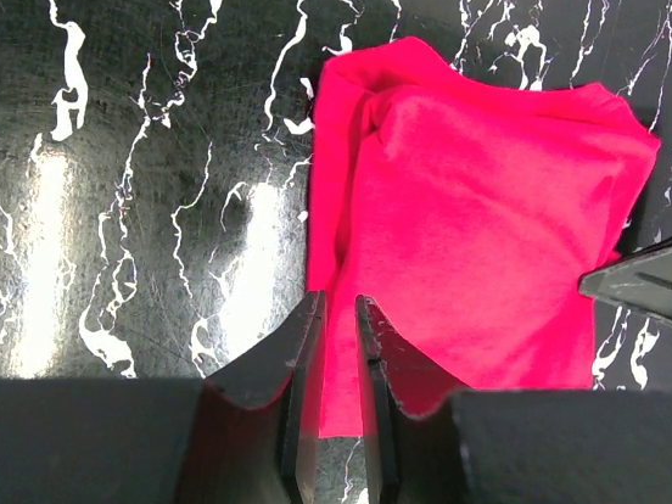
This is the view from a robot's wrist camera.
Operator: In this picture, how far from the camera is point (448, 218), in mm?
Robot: 266mm.
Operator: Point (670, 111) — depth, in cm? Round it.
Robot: 33cm.
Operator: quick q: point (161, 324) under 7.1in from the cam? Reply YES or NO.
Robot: NO.
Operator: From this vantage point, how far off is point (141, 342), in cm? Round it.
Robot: 25cm.
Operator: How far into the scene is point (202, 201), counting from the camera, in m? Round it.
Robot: 0.24m.
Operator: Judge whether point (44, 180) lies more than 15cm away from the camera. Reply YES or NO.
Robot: YES.
